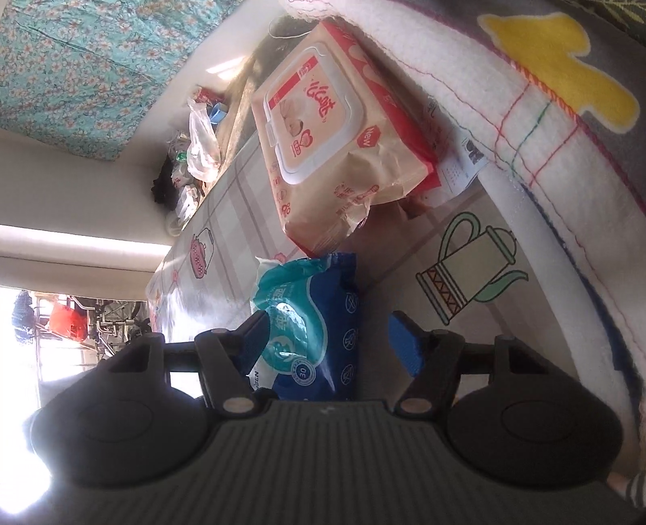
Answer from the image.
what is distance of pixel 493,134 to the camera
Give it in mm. 105 millimetres
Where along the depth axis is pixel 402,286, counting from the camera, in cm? 21.0 centimetres
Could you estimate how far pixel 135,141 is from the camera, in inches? 56.5 inches
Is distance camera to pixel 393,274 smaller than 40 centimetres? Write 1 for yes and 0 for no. 1
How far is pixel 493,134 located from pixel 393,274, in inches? 5.1 inches
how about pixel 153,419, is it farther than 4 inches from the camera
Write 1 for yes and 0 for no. 0
